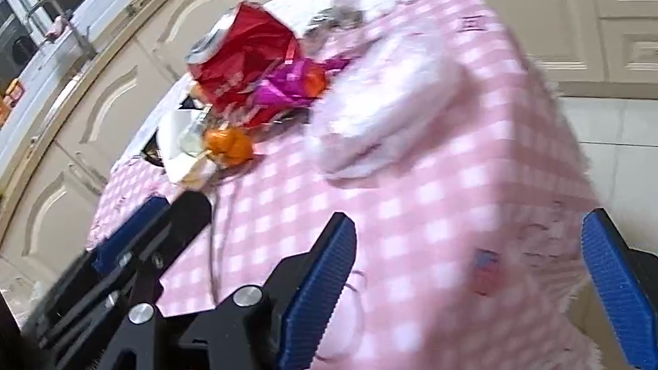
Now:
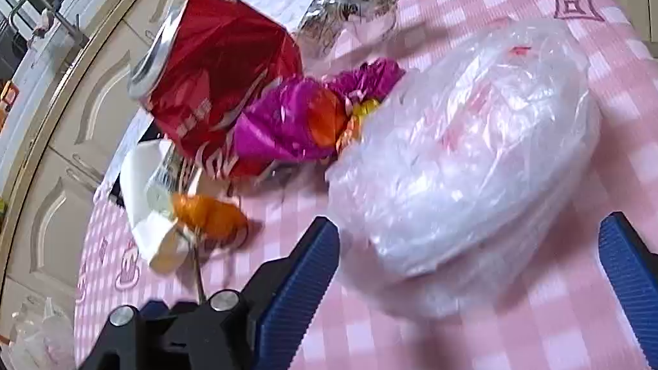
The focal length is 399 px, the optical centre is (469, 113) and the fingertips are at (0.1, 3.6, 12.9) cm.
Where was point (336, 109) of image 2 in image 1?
[321, 76]
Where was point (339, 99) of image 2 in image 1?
[323, 72]
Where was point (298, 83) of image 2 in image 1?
[302, 60]
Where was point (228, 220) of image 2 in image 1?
[243, 149]
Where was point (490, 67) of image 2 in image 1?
[398, 44]
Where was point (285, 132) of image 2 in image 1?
[290, 89]
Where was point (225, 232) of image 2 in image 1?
[240, 159]
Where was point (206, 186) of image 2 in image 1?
[233, 126]
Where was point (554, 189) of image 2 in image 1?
[430, 108]
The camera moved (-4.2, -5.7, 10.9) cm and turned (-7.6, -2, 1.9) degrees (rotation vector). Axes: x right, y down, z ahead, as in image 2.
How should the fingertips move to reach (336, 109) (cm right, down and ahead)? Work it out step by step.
In image 1: (321, 76)
Lens distortion: small
Without the rotation = (321, 76) rotated by (7.6, 2, -1.9) degrees = (332, 27)
Disparity in y = 27 - 109 = -82 px
Pixels from centre = 27 - 113 = -86 px
Depth = (focal length * move down - pixels from centre * move ahead) / disparity = (399 * (-5.7) - (-86) * 10.9) / (-82) = (-2274.3 - (-937.4)) / (-82) = -1336.9 / (-82) = 16.3 cm
Right of the camera ≈ -5.6 cm
Down from the camera ≈ -0.2 cm
From the fingertips = (right, down, depth) - fingertips = (-5.6, -0.2, 16.3) - (0.1, 3.6, 12.9) = (-5.7, -3.8, 3.4) cm
If I closed now, would that point be between the fingertips? no
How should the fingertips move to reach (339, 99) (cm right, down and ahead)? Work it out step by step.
In image 1: (323, 72)
Lens distortion: small
Without the rotation = (323, 72) rotated by (7.6, 2, -1.9) degrees = (333, 23)
Disparity in y = 23 - 99 = -76 px
Pixels from centre = 23 - 113 = -90 px
Depth = (focal length * move down - pixels from centre * move ahead) / disparity = (399 * (-5.7) - (-90) * 10.9) / (-76) = (-2274.3 - (-981)) / (-76) = -1293.3 / (-76) = 17.0 cm
Right of the camera ≈ -5.8 cm
Down from the camera ≈ -0.6 cm
From the fingertips = (right, down, depth) - fingertips = (-5.8, -0.6, 17.0) - (0.1, 3.6, 12.9) = (-5.9, -4.2, 4.1) cm
If I closed now, would that point be between the fingertips? no
